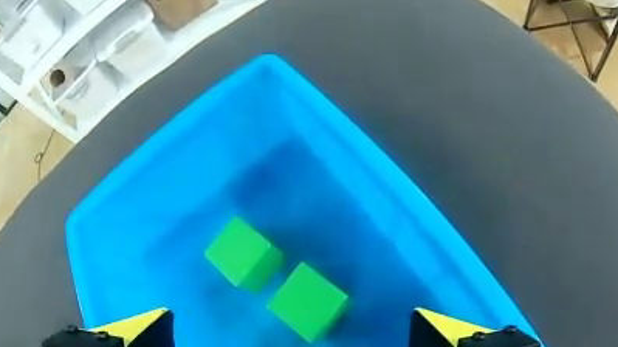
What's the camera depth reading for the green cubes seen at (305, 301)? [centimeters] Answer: approximately 15.3 cm
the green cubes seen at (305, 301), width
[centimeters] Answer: approximately 3.1 cm
